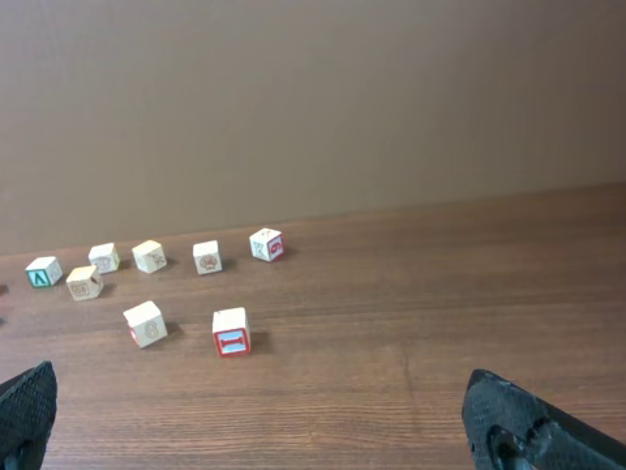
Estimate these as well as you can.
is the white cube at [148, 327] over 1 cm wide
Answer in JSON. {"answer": true}
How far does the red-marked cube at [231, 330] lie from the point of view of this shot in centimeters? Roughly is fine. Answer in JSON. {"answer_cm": 37}
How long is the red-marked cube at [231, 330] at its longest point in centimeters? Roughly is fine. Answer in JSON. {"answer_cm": 4}
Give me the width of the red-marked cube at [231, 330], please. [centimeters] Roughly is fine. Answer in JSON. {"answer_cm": 3}
